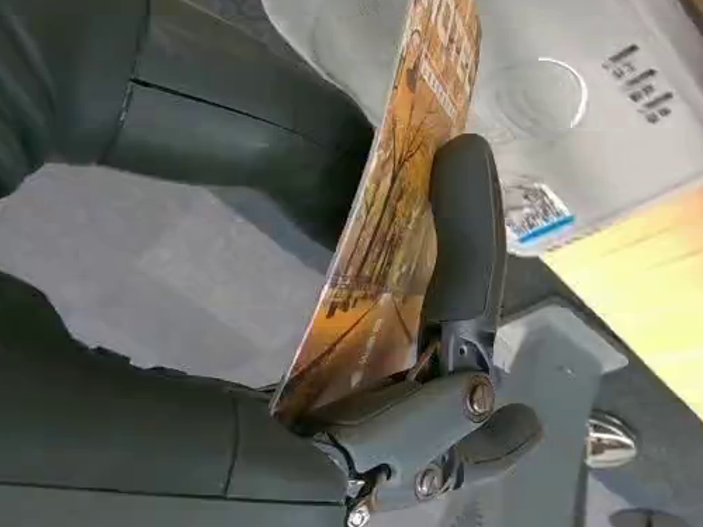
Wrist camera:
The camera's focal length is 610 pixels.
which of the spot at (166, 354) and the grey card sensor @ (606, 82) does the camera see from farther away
the spot at (166, 354)
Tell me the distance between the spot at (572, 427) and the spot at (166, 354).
148.2 cm
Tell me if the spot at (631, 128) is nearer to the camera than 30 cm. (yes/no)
yes
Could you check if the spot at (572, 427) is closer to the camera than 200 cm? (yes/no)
yes
